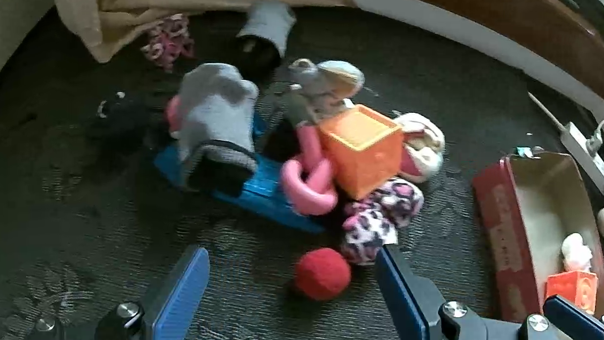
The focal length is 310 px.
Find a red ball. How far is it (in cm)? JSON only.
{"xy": [320, 273], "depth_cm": 20.8}
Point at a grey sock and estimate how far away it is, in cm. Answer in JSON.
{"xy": [216, 117], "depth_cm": 21.1}
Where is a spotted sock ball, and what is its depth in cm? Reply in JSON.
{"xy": [379, 216], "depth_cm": 23.2}
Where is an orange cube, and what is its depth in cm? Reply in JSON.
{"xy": [362, 149], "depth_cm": 22.3}
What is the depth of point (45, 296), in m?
0.19
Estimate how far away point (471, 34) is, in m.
0.42
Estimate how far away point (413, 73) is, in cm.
37.3
